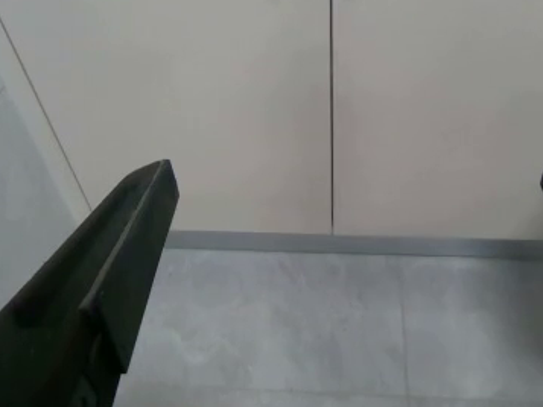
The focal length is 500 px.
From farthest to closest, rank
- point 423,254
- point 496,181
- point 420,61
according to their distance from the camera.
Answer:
point 423,254
point 496,181
point 420,61

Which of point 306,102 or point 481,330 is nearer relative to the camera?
point 306,102

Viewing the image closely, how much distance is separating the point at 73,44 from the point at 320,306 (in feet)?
1.835

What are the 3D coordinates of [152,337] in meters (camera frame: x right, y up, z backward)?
(-0.199, -0.227, -0.863)

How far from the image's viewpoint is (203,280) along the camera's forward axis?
37.07 inches

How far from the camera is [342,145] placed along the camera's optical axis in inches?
27.18

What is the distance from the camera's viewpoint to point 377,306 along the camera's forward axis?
0.865 m

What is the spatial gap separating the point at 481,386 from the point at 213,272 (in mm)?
507

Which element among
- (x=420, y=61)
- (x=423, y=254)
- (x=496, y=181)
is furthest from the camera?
(x=423, y=254)

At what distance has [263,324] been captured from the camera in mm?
863

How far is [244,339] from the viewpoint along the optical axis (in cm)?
84.8

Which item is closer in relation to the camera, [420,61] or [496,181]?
[420,61]

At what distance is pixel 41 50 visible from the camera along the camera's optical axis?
0.637 meters

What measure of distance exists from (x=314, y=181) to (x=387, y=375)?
33.1 cm

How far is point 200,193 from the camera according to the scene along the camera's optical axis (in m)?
0.794

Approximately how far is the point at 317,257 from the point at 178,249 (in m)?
0.271

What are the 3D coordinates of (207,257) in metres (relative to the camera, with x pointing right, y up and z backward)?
(-0.122, -0.104, -0.978)

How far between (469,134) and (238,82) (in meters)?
0.318

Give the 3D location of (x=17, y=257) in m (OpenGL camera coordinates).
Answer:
(-0.352, -0.075, -0.726)

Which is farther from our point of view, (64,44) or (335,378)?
(335,378)

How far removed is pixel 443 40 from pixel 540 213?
0.359m

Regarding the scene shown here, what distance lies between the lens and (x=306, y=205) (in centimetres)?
79.0

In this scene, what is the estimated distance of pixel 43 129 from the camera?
2.400ft
